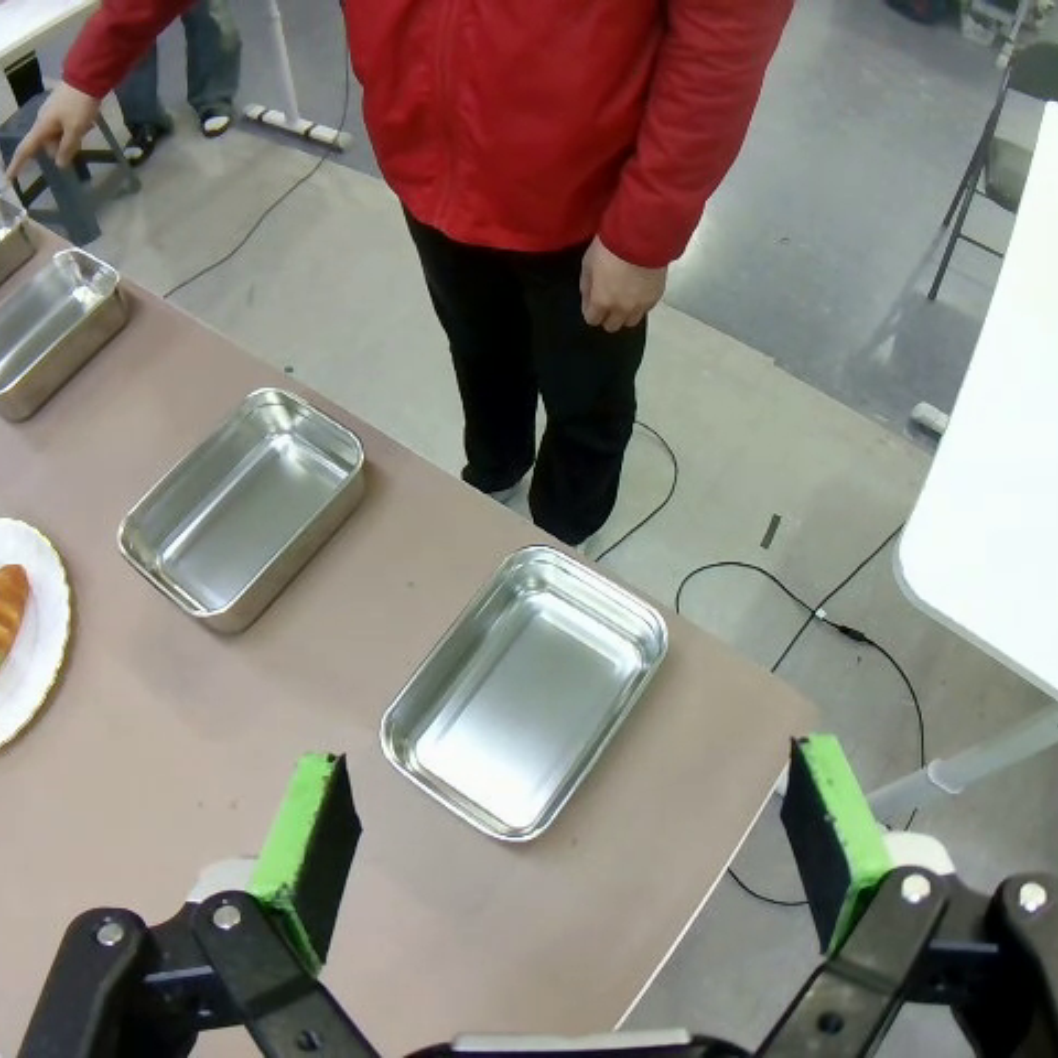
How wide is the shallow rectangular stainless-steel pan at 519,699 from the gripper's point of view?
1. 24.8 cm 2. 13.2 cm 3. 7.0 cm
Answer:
2
